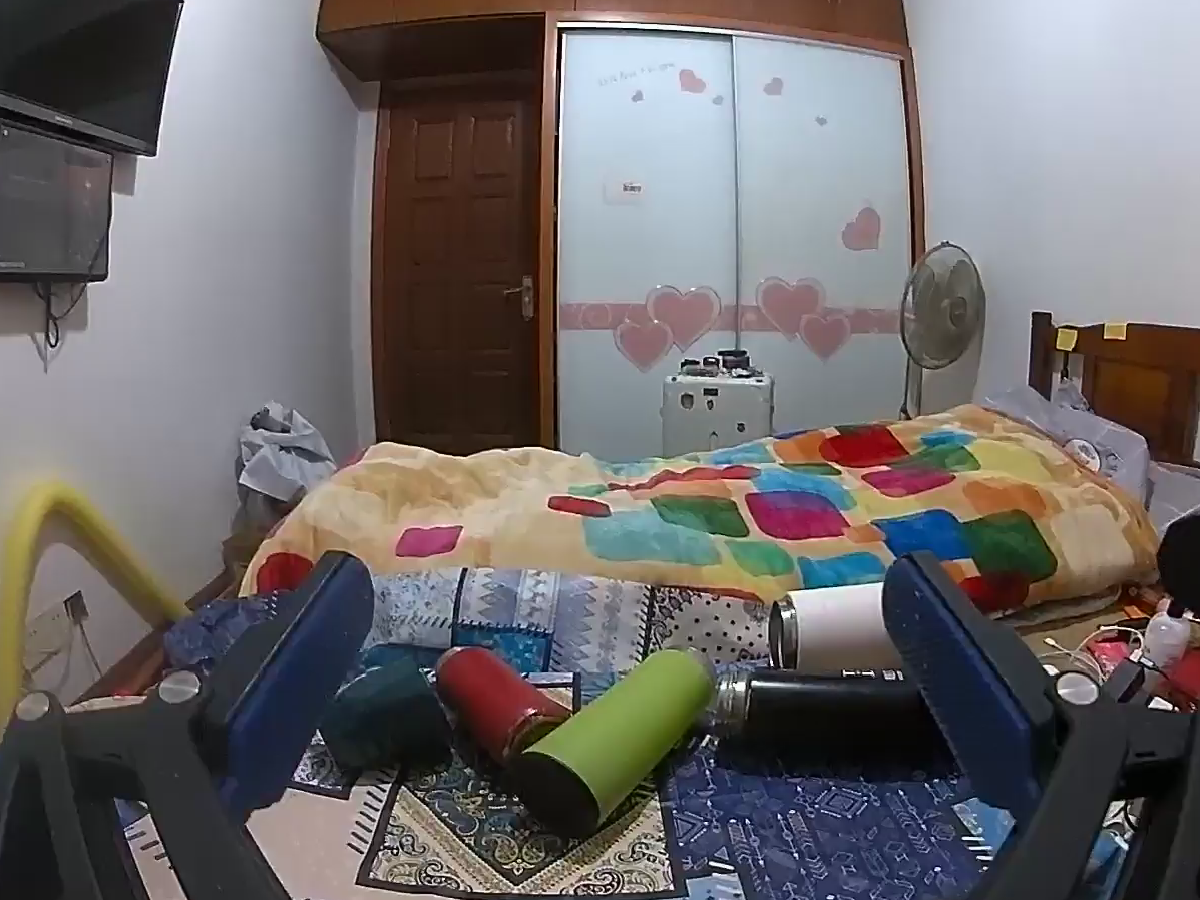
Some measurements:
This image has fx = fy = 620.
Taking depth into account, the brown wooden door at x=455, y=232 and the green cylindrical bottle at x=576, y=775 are 2.835 m apart.
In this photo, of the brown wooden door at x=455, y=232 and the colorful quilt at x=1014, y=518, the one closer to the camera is the colorful quilt.
